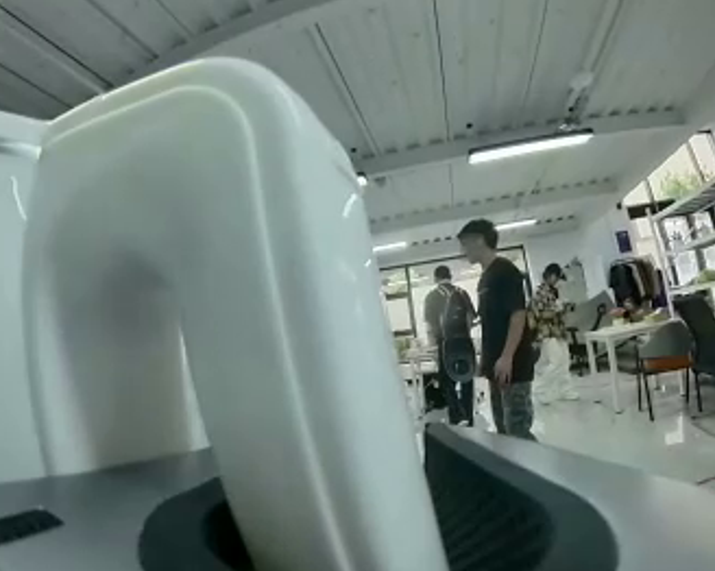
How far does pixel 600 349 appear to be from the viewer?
4.599m

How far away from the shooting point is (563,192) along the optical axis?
4.265m

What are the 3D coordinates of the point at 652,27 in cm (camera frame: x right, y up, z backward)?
(217.6, 190.4, -145.5)

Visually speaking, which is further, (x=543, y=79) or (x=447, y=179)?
(x=447, y=179)

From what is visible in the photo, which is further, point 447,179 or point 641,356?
point 447,179

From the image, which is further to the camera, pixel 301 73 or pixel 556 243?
pixel 556 243

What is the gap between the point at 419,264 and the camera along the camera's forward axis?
5.144 m

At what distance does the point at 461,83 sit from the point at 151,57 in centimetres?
232.9

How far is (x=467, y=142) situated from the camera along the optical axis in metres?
3.082

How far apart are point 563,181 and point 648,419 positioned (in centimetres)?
343.5

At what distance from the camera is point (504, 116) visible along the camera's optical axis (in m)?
2.728

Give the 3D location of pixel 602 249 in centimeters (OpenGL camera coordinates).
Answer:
(407.5, 54.6, -461.9)

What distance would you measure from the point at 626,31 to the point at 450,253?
3753mm

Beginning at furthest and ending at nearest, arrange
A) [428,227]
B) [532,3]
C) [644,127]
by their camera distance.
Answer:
[428,227] > [644,127] > [532,3]

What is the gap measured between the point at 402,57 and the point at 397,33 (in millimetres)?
223

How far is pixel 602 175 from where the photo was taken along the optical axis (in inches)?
154.01

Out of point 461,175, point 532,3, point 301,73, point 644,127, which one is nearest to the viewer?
point 532,3

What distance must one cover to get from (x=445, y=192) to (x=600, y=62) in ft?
8.553

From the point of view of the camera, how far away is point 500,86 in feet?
7.608

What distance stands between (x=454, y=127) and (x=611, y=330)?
2560 millimetres

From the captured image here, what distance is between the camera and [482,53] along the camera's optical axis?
1.971 metres

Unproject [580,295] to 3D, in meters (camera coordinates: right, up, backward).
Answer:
(3.628, -0.212, -4.690)

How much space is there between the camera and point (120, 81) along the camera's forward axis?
1880mm
